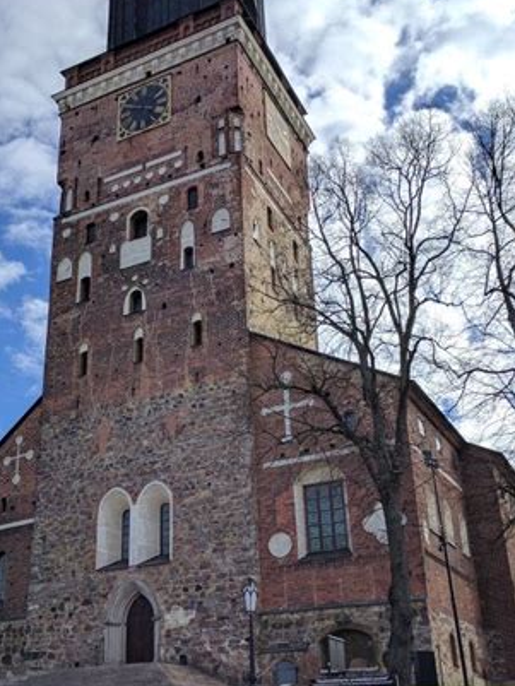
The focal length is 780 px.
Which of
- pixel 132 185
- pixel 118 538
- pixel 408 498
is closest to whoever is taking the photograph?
pixel 408 498

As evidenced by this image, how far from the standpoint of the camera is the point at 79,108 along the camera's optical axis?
34984 millimetres

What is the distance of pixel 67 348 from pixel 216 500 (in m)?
9.52

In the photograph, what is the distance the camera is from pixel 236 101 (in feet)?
103

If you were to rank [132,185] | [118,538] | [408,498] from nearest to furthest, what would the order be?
[408,498] → [118,538] → [132,185]

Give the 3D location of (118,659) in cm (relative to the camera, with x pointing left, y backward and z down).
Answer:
(441, -2433, 1008)

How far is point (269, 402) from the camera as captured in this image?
1018 inches

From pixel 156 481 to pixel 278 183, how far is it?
14.2 m

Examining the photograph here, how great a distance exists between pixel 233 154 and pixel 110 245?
6019 millimetres

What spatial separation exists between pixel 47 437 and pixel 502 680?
59.8 feet

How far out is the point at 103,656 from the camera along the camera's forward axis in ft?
79.1

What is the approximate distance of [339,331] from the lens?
19.5 metres

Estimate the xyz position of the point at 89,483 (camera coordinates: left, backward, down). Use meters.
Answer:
(5.95, -27.34, 4.98)

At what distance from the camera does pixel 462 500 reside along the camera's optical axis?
2953 centimetres

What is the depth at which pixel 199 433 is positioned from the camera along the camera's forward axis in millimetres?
26109

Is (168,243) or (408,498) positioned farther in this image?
(168,243)

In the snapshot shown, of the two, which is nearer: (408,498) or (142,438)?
(408,498)

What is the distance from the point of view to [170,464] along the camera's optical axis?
85.7ft

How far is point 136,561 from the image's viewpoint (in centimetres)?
2517

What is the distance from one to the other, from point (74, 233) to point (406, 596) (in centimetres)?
2156

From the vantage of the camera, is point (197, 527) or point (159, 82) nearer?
point (197, 527)

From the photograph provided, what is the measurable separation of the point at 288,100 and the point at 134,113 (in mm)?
7805

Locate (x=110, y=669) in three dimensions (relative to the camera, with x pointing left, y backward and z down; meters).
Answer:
(4.14, -21.49, 9.21)
